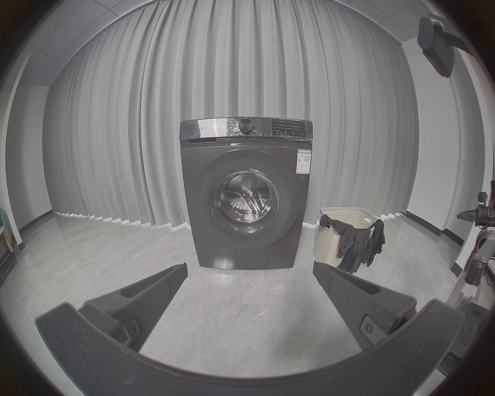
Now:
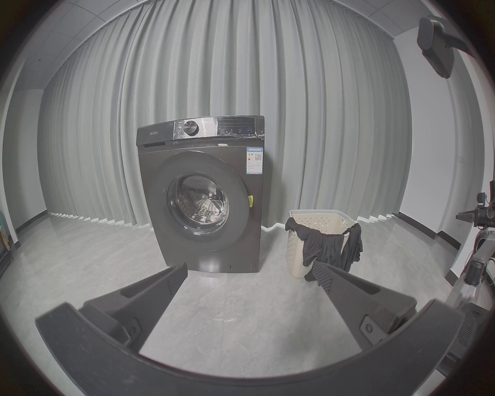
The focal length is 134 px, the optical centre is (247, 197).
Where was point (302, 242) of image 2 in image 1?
[337, 236]
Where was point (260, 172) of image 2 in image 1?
[307, 172]
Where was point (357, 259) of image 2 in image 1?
[379, 251]
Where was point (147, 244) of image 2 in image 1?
[171, 244]
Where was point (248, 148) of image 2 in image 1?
[299, 150]
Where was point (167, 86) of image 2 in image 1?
[193, 83]
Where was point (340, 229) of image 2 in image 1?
[363, 224]
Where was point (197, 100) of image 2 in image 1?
[226, 99]
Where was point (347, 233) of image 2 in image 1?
[373, 228]
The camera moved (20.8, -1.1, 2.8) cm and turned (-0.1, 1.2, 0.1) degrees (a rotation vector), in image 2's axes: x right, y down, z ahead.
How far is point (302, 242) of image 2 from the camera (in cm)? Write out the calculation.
Same point in image 1: (337, 236)
Lens distortion: too large to triangulate
Depth ~ 61.2 cm
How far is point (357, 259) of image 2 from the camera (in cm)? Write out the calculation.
Same point in image 1: (379, 251)
Lens distortion: too large to triangulate
Depth ~ 59.2 cm
